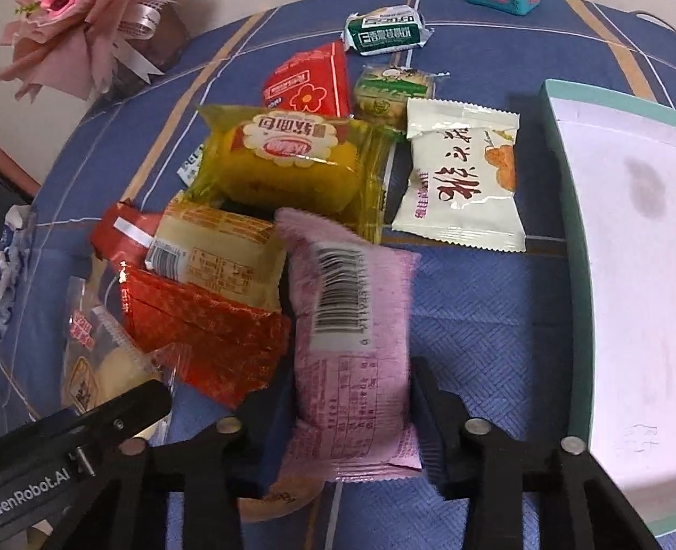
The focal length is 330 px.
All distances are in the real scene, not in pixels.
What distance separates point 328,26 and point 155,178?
0.23 meters

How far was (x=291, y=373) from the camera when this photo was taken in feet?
0.34

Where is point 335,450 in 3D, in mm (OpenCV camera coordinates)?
(-1, 56, 94)

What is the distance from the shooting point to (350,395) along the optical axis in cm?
9.7

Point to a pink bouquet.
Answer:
(88, 14)

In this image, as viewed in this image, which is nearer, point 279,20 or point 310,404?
point 310,404

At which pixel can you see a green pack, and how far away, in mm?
(386, 33), 203 mm

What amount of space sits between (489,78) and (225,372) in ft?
0.80

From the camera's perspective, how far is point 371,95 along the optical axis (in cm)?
17.8

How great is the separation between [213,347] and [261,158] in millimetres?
85

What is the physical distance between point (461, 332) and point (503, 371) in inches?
1.01

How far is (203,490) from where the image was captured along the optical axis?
53 mm

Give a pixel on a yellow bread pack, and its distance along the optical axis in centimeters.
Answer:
(285, 164), 13.3 centimeters

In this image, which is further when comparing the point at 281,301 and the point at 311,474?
the point at 281,301

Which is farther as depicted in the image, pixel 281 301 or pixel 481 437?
pixel 281 301

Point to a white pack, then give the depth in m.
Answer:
(461, 180), 0.138 m

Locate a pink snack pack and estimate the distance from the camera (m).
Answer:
[349, 308], 0.106 m

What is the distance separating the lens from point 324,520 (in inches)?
4.54

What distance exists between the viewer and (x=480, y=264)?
141mm

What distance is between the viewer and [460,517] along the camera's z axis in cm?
10.1

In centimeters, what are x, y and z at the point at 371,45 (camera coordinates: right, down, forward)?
(2.5, -18.5, 21.6)

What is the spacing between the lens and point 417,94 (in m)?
0.17
